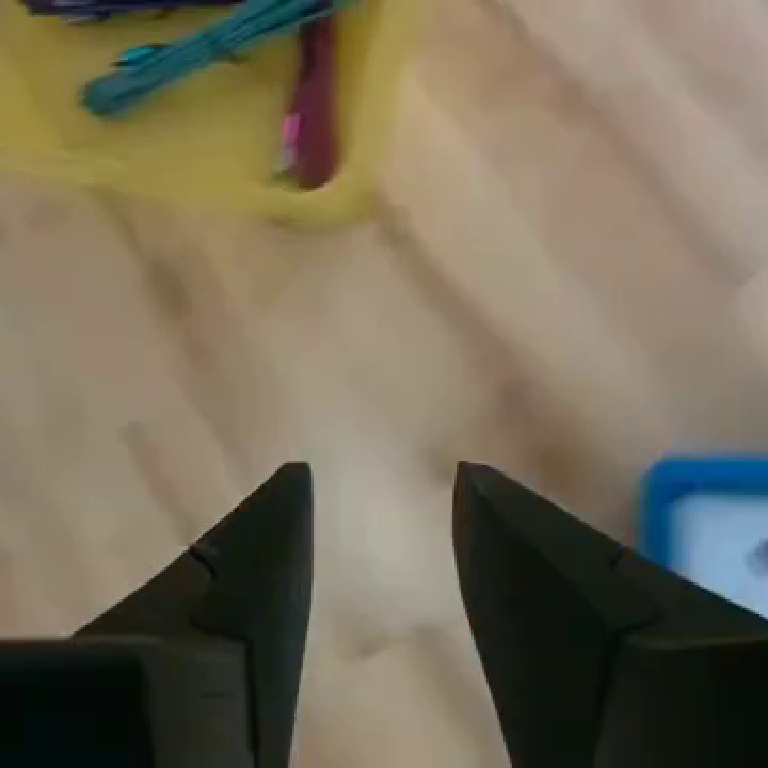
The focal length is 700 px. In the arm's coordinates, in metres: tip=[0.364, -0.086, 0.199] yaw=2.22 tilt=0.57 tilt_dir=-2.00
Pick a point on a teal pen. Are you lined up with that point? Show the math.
Teal pen: pixel (201, 52)
Going straight down, the gripper lands at: (489, 484)
Gap right in the picture ~ -0.131 m
Gap up in the picture ~ 0.211 m
Picture right, in the arm's axes = (cos(yaw), sin(yaw)) = (cos(2.22), sin(2.22)) = (-0.605, 0.797)
Picture up, in the arm's axes = (-sin(yaw), cos(yaw)) = (-0.797, -0.605)
Move = gap right * picture right + gap up * picture up = -0.131 * (-0.605, 0.797) + 0.211 * (-0.797, -0.605) = (-0.089, -0.232) m
Target = tip + move = (0.364, -0.086) + (-0.089, -0.232) = (0.275, -0.318) m
Distance to move = sqrt((-0.089)**2 + (-0.232)**2) = 0.248 m
Lined up (within 0.02 m)? 0.248 >= 0.02, so no
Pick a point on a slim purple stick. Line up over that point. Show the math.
Slim purple stick: pixel (314, 112)
Going straight down, the gripper lands at: (489, 484)
Gap right in the picture ~ -0.075 m
Gap up in the picture ~ 0.175 m
Picture right, in the arm's axes = (cos(yaw), sin(yaw)) = (cos(2.22), sin(2.22)) = (-0.605, 0.797)
Picture up, in the arm's axes = (-sin(yaw), cos(yaw)) = (-0.797, -0.605)
Move = gap right * picture right + gap up * picture up = -0.075 * (-0.605, 0.797) + 0.175 * (-0.797, -0.605) = (-0.094, -0.166) m
Target = tip + move = (0.364, -0.086) + (-0.094, -0.166) = (0.270, -0.252) m
Distance to move = sqrt((-0.094)**2 + (-0.166)**2) = 0.191 m
Lined up before the move (within 0.02 m)? 0.191 >= 0.02, so no
